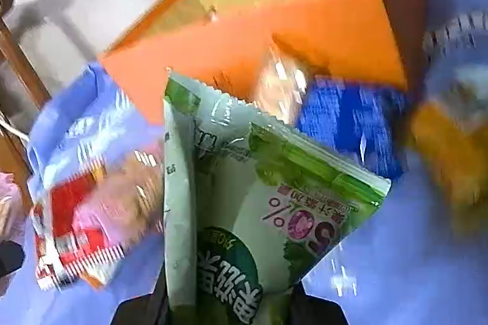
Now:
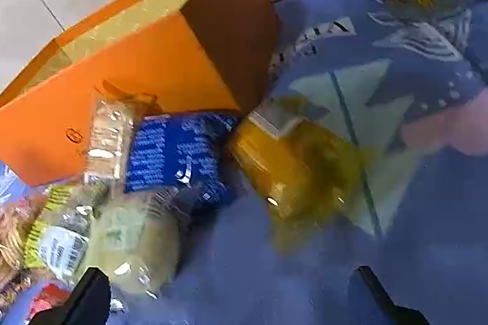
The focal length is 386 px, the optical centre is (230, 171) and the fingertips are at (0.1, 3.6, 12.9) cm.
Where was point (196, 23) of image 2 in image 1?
out of view
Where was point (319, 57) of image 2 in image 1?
[476, 50]
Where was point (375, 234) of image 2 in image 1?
out of view
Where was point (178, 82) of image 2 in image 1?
[354, 51]
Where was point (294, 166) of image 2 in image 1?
[476, 161]
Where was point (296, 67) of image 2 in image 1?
[453, 53]
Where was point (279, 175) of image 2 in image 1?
[462, 166]
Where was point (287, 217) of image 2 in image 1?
[468, 207]
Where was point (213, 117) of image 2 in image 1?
[389, 93]
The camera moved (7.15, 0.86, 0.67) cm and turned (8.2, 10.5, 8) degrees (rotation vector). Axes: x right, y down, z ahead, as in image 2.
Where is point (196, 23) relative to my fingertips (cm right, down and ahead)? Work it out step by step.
In image 1: out of view, so can't triangulate
Depth by eye ≈ 25.8 cm
Right of the camera ≈ -2.4 cm
Down from the camera ≈ -10.5 cm
From the fingertips = (right, down, depth) - fingertips = (-2.4, -10.5, 25.8) - (0.1, 3.6, 12.9) = (-2.5, -14.1, 12.9) cm
Between the fingers? no
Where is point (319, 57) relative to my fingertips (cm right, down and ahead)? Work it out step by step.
In image 1: (476, 50)
Lens distortion: too large to triangulate
Depth by eye ≈ 32.2 cm
Right of the camera ≈ 7.8 cm
Down from the camera ≈ -10.0 cm
From the fingertips = (right, down, depth) - fingertips = (7.8, -10.0, 32.2) - (0.1, 3.6, 12.9) = (7.7, -13.6, 19.3) cm
Between the fingers? no
